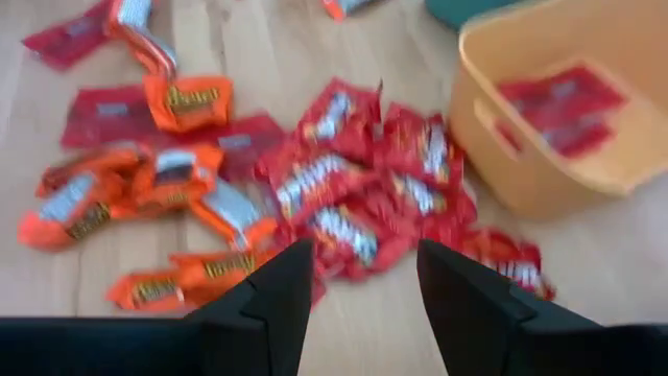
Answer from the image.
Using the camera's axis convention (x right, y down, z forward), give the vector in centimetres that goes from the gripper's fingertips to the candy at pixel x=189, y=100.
[-13.1, -9.2, 17.0]
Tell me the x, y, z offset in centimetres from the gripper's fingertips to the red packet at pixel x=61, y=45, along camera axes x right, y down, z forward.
[-27.7, -15.9, 21.7]
